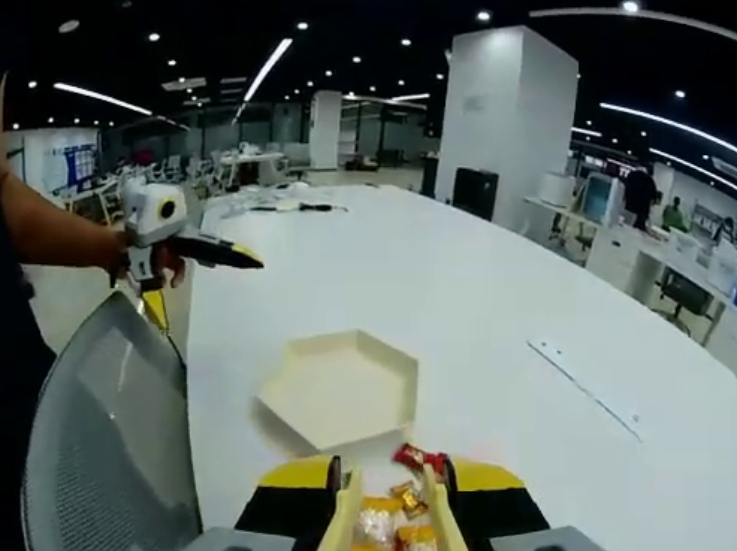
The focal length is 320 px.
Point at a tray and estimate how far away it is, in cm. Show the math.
Position in the image: (341, 387)
Endpoints: (267, 405), (418, 366)
Apparent size = sqrt((418 - 267)^2 + (405 - 366)^2) = 156 px
Real size: about 21.3 cm
Distance = focal length * real size / apparent size = 320 * 21.3 / 156 = 43.7 cm
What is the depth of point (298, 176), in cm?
536.6
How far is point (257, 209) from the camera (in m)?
1.216
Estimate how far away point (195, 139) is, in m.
5.067
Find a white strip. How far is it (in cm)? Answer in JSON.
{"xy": [610, 106], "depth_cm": 315.7}
